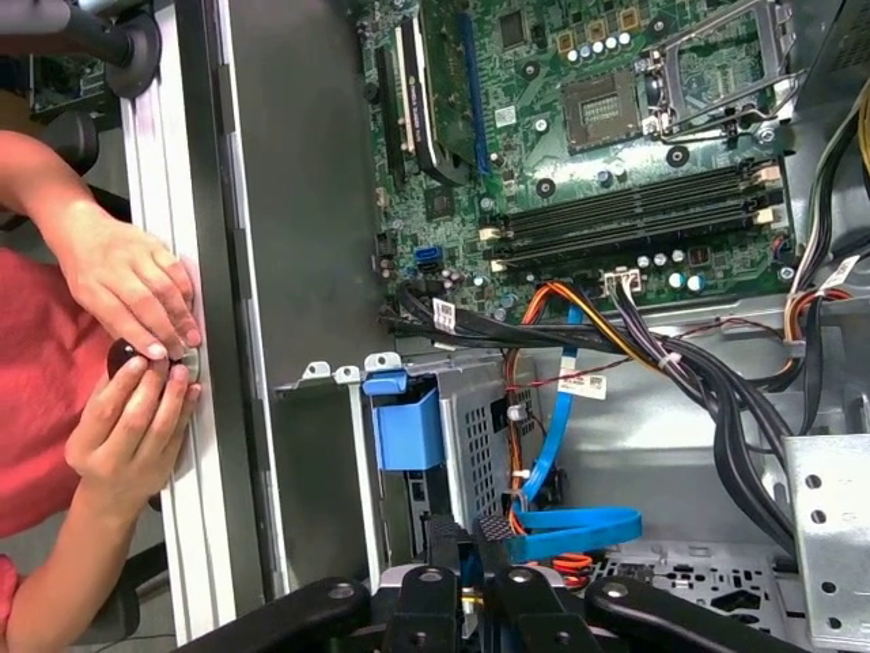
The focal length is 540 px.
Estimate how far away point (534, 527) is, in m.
0.241
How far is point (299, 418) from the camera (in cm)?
28.5
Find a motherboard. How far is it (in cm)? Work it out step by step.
Position in the image: (533, 162)
Endpoints: (376, 166), (776, 136)
Apparent size = √((776 − 376)² + (166 − 136)²) = 401 px
Actual size ≈ 24.5 cm
Distance = focal length × actual size ÷ apparent size = 540 × 24.5 ÷ 401 = 33.0 cm
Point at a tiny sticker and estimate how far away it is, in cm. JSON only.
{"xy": [590, 387], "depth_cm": 28.3}
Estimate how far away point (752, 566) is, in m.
0.294
